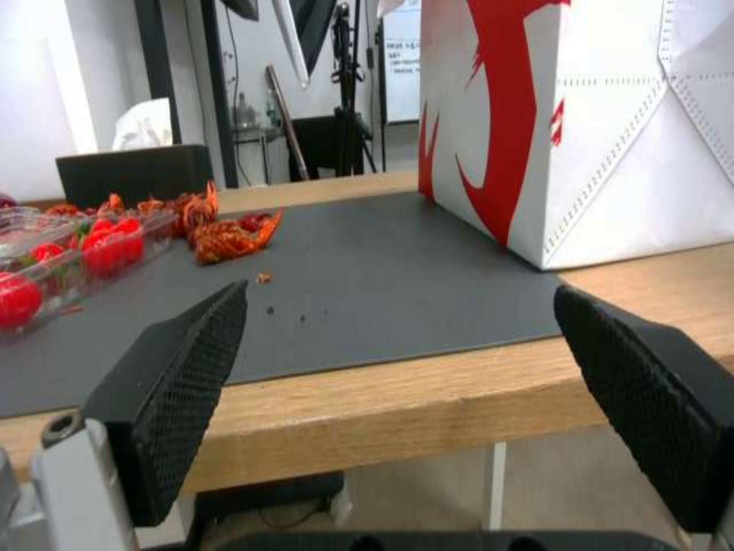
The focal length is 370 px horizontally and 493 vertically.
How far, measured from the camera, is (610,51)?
239 millimetres

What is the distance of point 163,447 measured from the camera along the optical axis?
2.94 inches

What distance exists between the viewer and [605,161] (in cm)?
25.5

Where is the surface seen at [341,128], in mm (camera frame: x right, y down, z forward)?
(-153, -650, 2132)

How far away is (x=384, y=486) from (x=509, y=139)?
1.14 m

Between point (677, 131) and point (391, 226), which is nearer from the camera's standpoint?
point (677, 131)

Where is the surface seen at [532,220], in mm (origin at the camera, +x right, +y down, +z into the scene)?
(119, -32, 269)

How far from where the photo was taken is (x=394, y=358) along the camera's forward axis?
0.640ft

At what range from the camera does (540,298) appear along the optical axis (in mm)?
233

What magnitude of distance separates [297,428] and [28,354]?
0.20m

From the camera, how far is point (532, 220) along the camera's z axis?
26.9cm

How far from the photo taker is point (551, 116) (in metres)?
0.24

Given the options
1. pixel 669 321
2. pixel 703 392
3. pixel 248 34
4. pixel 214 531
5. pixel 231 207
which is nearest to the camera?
pixel 703 392

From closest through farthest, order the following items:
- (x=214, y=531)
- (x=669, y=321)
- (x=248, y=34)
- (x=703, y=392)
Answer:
(x=703, y=392) < (x=669, y=321) < (x=214, y=531) < (x=248, y=34)

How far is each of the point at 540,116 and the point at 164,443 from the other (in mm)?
258

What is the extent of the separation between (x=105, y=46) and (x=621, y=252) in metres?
0.97

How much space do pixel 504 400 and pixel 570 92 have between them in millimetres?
166

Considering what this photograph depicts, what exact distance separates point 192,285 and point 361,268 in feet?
0.47

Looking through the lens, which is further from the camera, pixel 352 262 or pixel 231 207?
pixel 231 207

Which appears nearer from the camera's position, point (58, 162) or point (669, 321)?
point (669, 321)

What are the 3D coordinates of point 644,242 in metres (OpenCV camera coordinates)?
(0.205, -0.021, 0.274)

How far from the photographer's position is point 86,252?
30.2cm

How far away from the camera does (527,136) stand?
26.3cm
